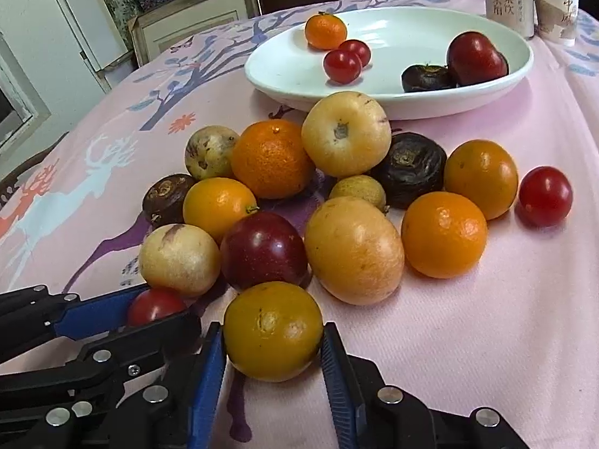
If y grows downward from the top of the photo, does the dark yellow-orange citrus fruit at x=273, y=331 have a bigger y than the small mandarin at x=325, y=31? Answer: yes
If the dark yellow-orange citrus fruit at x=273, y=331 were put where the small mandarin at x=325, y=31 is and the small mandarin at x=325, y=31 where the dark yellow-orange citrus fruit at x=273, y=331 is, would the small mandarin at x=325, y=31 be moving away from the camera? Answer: no
